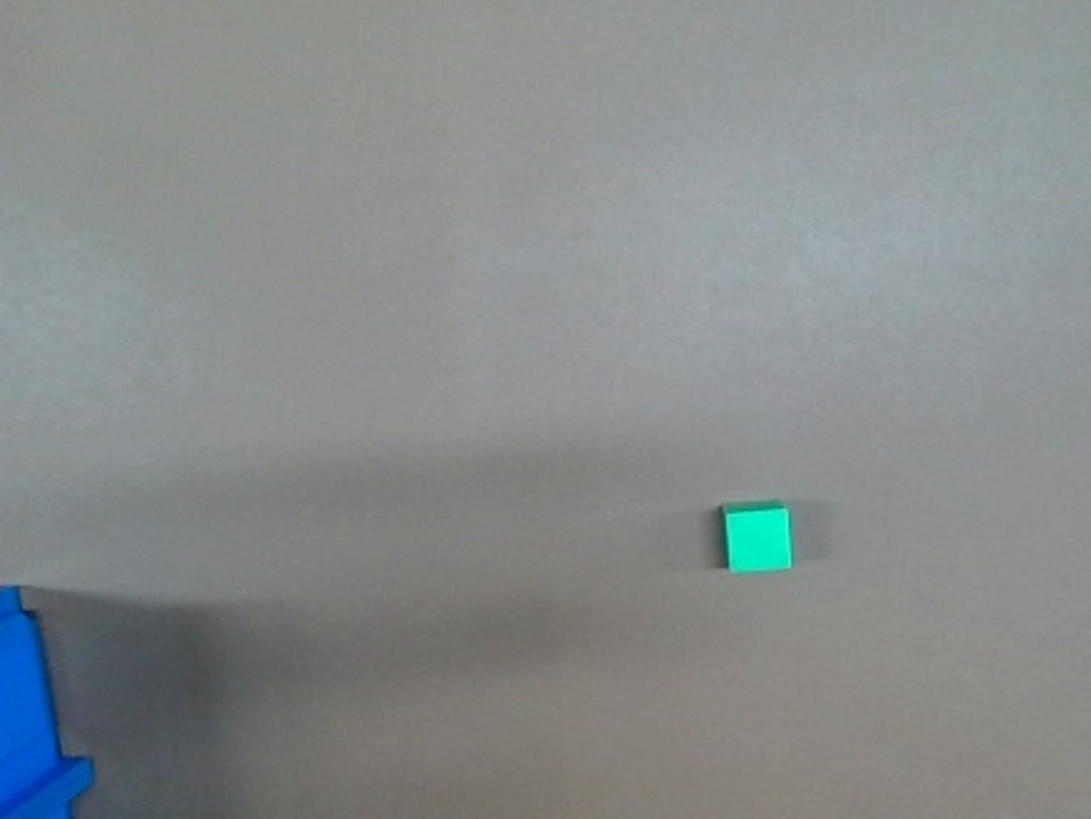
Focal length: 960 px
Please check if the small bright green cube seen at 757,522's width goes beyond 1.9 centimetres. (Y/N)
Y
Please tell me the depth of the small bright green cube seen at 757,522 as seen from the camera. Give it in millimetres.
Close to 549 millimetres.
